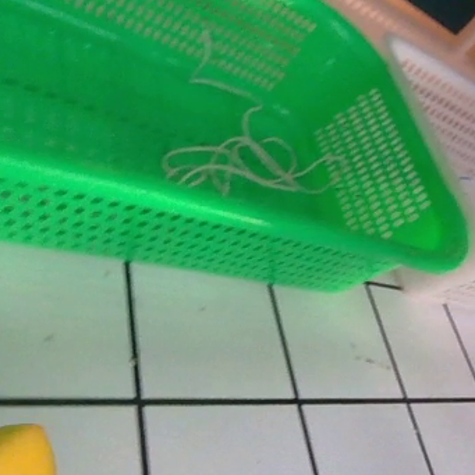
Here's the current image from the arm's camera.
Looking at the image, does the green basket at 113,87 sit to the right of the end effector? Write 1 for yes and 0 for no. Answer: 0
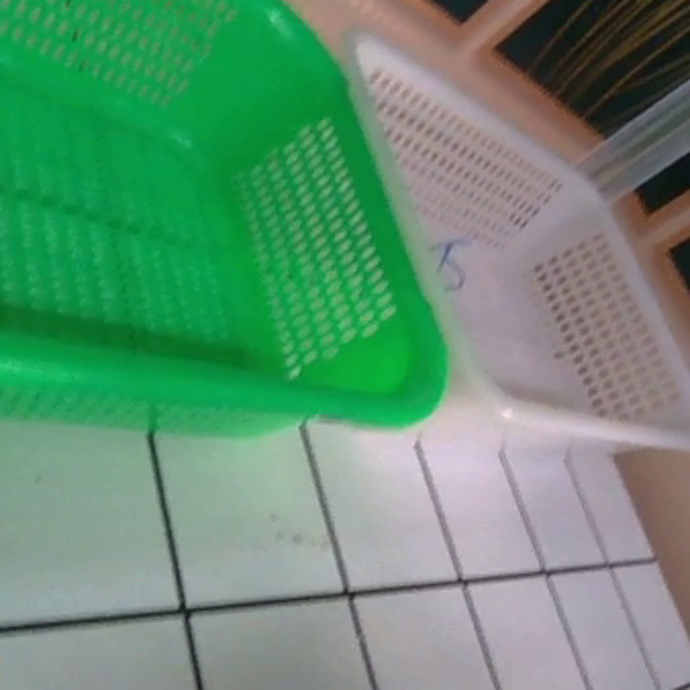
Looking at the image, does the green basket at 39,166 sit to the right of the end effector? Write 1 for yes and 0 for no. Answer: 0
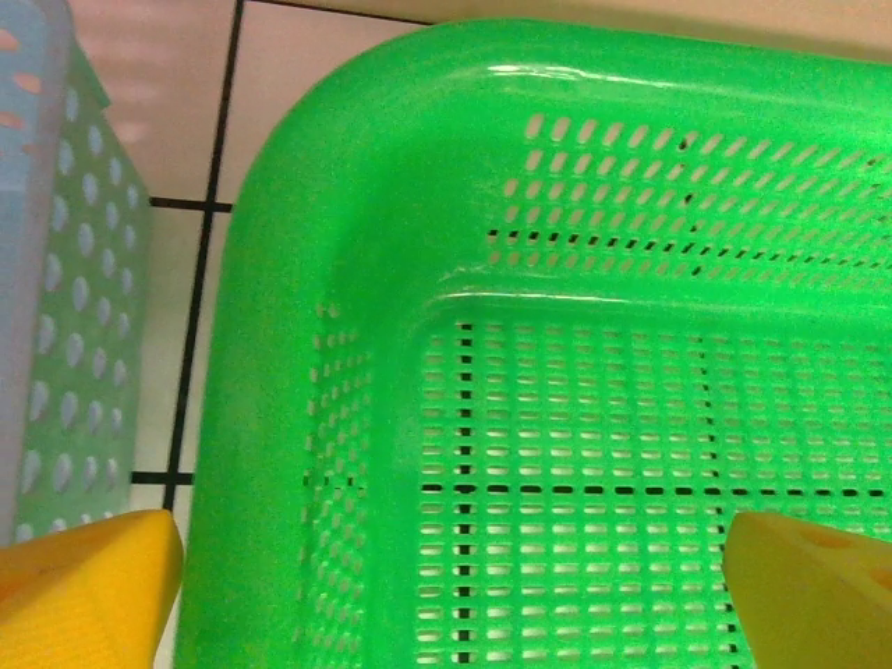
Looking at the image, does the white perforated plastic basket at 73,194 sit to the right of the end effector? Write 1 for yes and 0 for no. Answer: 0
